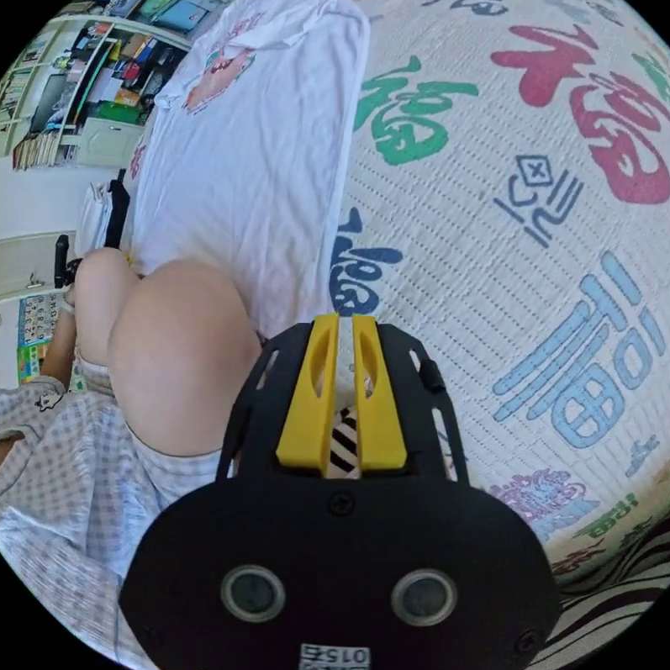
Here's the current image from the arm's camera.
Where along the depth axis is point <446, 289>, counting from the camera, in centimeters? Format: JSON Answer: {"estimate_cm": 16.2}
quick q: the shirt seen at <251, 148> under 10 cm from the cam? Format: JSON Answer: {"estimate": false}
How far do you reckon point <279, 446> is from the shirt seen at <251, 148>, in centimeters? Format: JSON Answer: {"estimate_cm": 29.6}
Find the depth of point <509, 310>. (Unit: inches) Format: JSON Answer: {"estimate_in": 5.6}
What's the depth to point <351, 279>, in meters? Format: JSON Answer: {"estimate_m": 0.196}
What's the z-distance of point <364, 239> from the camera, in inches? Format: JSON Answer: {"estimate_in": 7.1}
